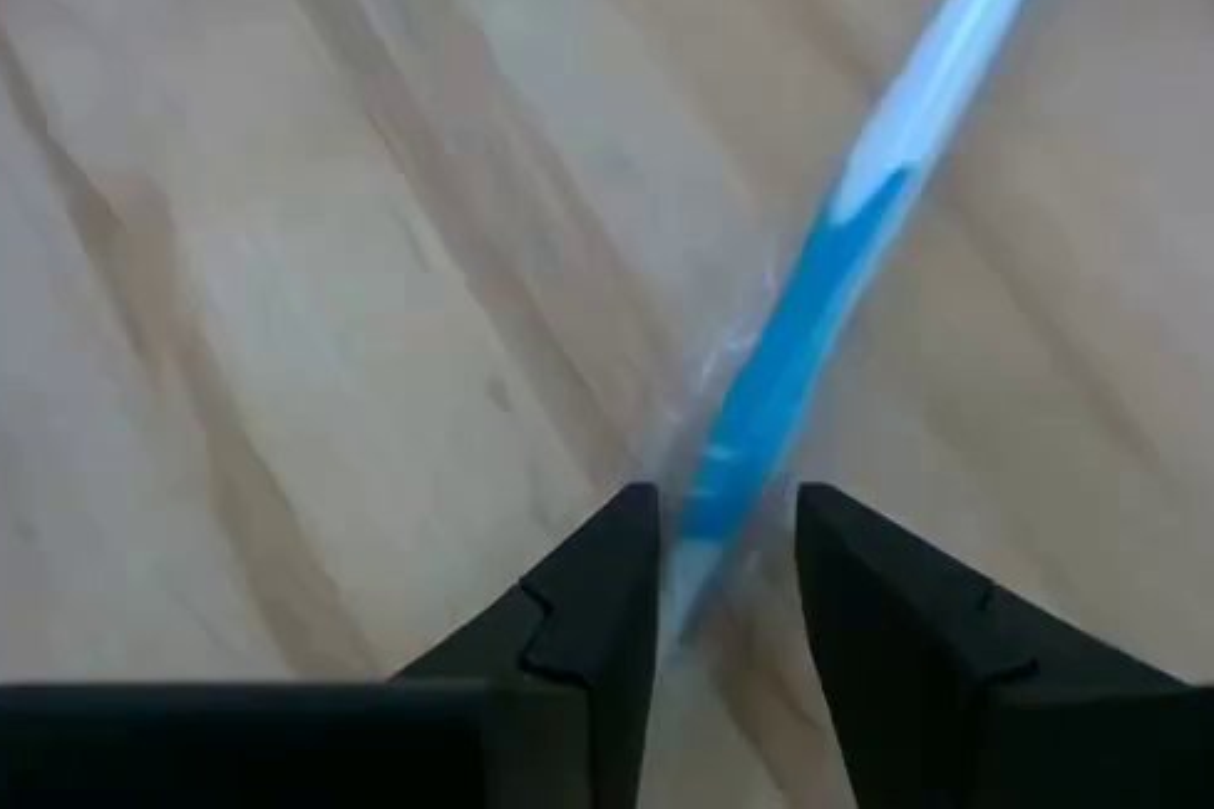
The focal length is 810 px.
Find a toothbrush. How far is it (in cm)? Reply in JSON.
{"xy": [867, 212], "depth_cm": 12.2}
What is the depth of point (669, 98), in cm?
13.0
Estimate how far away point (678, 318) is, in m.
0.120
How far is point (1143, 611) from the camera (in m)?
0.110
